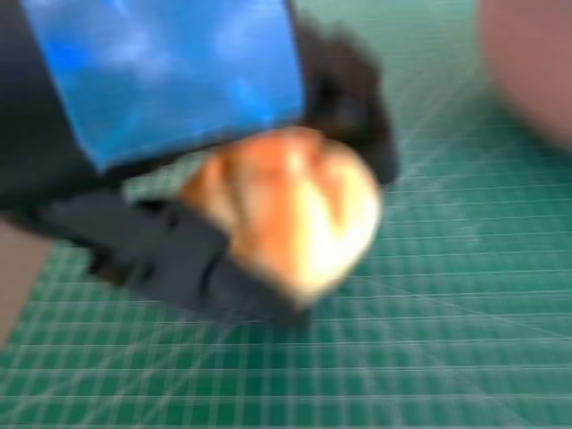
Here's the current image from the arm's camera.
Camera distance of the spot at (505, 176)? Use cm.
18.2
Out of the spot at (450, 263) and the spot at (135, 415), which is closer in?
spot at (135, 415)
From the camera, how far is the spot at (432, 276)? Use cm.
15.1
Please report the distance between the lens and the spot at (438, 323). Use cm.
13.9
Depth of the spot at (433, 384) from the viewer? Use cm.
12.5
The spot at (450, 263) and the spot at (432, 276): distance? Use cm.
1.1
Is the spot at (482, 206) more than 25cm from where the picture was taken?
no
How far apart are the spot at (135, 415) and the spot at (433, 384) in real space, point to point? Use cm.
10.9
